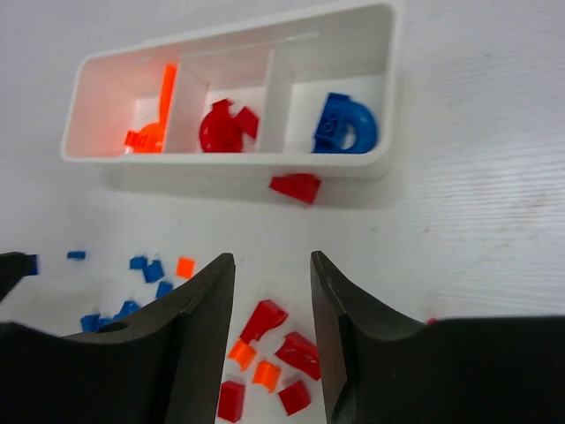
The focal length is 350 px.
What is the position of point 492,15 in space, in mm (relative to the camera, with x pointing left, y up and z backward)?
(-134, 129, -223)

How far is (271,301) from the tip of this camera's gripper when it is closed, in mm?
117

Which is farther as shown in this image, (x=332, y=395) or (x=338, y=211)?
(x=338, y=211)

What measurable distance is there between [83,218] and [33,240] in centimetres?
9.2

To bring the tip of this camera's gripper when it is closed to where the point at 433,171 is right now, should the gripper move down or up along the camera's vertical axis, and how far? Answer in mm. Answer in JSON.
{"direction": "up", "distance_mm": 47}

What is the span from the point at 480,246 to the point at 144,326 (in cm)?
19.8

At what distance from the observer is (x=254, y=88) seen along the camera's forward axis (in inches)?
11.49

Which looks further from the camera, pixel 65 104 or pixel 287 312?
pixel 65 104

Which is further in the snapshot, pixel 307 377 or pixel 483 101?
pixel 307 377

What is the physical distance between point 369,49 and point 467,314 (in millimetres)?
179

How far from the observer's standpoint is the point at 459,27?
0.757 feet

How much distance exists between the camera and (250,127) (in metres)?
0.27

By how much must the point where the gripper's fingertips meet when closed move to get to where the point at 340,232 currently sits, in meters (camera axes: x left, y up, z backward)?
(-0.044, 0.006, -0.096)

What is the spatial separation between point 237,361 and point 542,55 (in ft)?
0.93

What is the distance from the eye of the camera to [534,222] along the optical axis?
0.20 metres

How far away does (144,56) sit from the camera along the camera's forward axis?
0.29m

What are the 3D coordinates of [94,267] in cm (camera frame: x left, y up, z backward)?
(19.3, -5.4, -35.2)

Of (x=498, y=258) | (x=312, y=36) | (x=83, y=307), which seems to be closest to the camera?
(x=498, y=258)

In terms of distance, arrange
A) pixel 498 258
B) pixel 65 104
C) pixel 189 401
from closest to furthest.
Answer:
pixel 189 401 → pixel 498 258 → pixel 65 104

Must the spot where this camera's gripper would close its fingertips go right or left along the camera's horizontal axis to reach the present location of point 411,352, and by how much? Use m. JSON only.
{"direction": "right", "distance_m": 0.020}

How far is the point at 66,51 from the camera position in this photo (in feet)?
1.43

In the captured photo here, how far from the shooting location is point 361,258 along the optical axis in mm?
236

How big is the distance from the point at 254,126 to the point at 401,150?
0.11 m

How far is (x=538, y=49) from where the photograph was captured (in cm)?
20.8

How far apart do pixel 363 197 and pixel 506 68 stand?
0.12m

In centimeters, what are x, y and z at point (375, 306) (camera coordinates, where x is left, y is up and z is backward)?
(-2.3, -2.3, -8.7)

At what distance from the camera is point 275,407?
24.6cm
